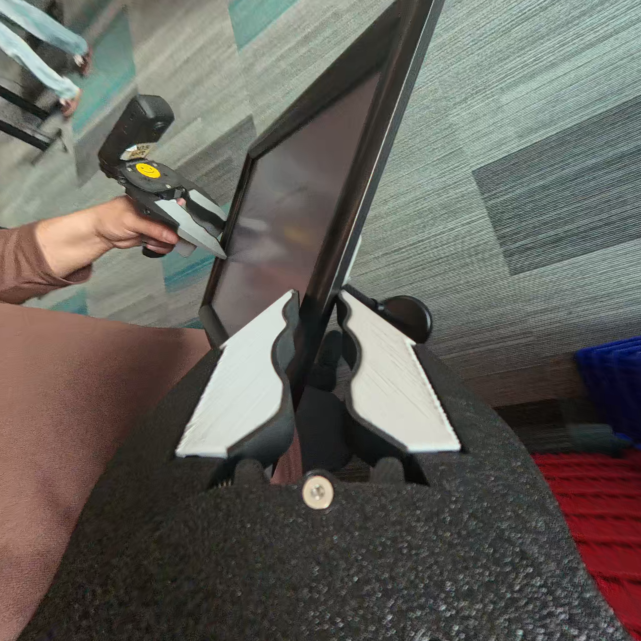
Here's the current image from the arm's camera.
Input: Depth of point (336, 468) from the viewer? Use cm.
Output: Looks like 61.4 centimeters.
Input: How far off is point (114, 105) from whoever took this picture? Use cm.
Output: Roughly 222.0 centimeters from the viewpoint.
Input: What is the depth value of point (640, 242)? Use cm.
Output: The depth is 87.4 centimeters.
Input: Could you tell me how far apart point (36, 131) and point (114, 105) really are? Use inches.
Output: 53.9 inches
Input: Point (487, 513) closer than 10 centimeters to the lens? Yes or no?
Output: yes
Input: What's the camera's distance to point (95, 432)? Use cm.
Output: The depth is 23.7 centimeters.
